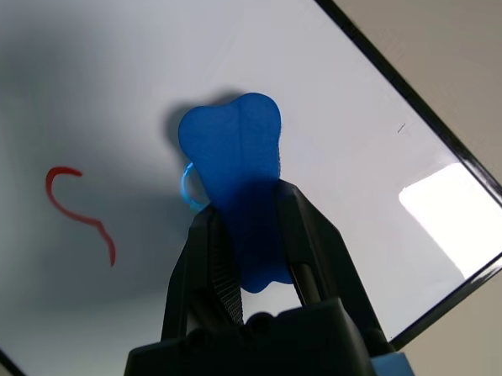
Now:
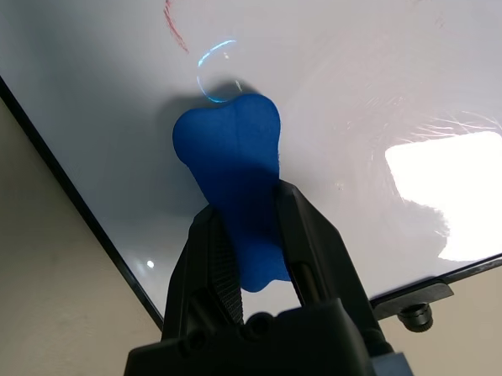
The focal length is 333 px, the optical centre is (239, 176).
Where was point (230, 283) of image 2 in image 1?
on the gripper
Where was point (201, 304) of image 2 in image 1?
on the gripper
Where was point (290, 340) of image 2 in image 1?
on the gripper
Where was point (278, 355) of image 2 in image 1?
on the gripper
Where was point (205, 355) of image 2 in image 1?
on the gripper
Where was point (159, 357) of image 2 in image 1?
on the gripper
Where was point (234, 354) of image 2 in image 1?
on the gripper
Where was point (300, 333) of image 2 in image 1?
on the gripper
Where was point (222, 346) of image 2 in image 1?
on the gripper
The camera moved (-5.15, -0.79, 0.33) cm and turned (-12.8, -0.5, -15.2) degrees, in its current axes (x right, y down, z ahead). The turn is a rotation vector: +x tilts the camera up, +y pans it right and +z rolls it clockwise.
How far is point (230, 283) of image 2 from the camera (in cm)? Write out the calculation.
Match in image 1: it moves with the camera, so can't triangulate
Depth by eye ~ 11.5 cm
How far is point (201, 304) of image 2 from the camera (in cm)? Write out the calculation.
Match in image 1: it moves with the camera, so can't triangulate
Depth by eye ~ 9.3 cm
